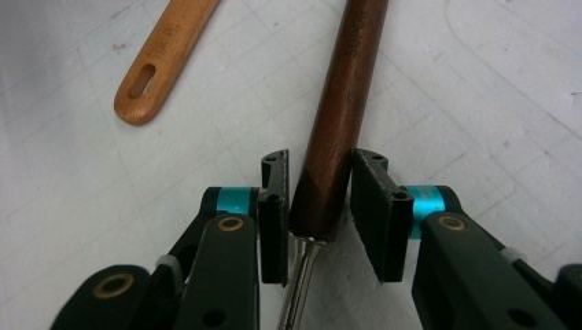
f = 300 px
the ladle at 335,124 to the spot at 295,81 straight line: 49 mm
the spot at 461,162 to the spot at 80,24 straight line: 228 mm
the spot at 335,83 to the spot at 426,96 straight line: 43 mm
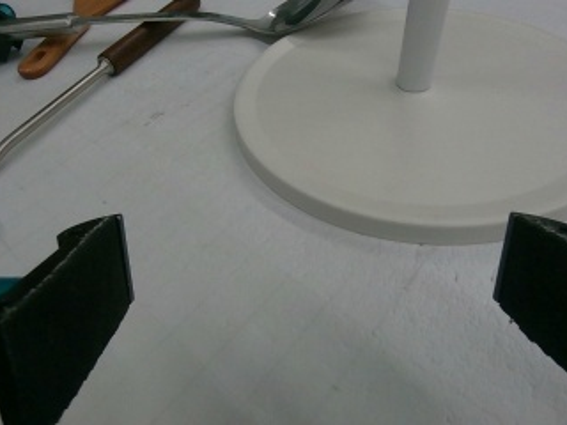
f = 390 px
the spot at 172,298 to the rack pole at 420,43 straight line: 172 mm
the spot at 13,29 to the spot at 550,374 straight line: 414 mm
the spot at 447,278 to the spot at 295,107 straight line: 122 mm
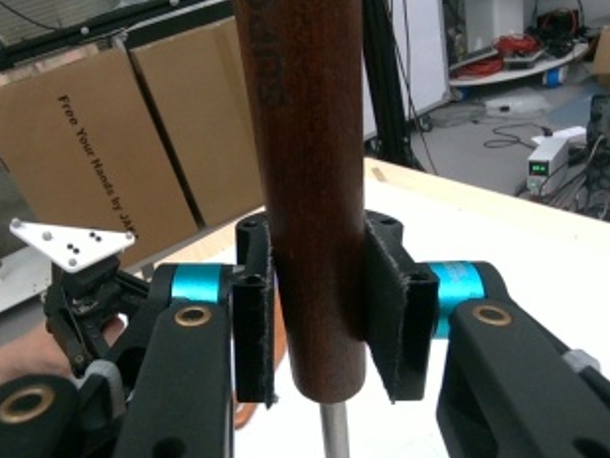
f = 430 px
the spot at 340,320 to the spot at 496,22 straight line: 3296 mm
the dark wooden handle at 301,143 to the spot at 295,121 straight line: 4 mm
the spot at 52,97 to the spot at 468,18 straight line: 2613 mm
